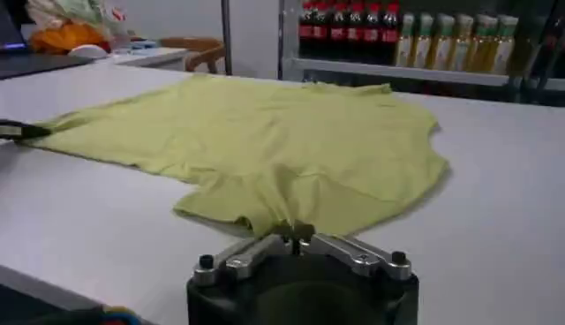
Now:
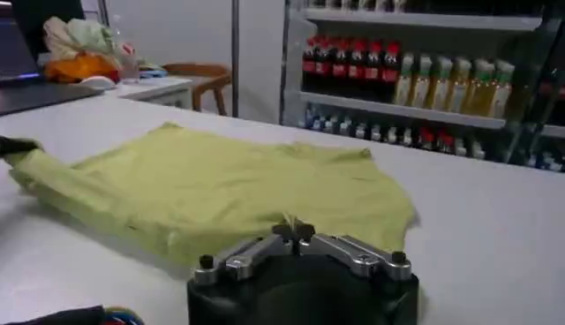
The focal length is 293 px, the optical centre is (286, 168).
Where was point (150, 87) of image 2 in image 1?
[145, 56]
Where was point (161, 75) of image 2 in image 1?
[153, 46]
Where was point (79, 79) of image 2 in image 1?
[68, 50]
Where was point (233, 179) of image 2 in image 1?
[252, 125]
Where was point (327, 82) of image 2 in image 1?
[325, 47]
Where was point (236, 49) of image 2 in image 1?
[226, 21]
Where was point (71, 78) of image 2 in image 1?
[59, 49]
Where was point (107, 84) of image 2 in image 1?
[99, 53]
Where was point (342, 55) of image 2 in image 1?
[340, 17]
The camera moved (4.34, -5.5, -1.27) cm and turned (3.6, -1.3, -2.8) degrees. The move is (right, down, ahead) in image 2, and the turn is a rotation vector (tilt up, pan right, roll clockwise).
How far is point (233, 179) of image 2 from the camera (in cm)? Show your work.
Same point in image 1: (252, 125)
Lens distortion: small
With the camera's turn undone = (252, 125) rotated by (-3.6, 1.3, 2.8) degrees = (261, 142)
Disparity in y = 142 - 179 = -37 px
Pixels from centre = 142 - 168 = -26 px
Depth = (focal length * move down - pixels from centre * move ahead) / disparity = (293 * (-5.5) - (-26) * (-1.27)) / (-37) = (-1611.5 - 33.02) / (-37) = -1644.52 / (-37) = 44.4 cm
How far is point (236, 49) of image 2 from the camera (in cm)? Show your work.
Same point in image 1: (226, 21)
Lens distortion: small
With the camera's turn undone = (226, 21) rotated by (-3.6, 1.3, 2.8) degrees = (241, 41)
Disparity in y = 41 - 49 = -8 px, too small to triangulate
Depth by eye ~ 204.8 cm
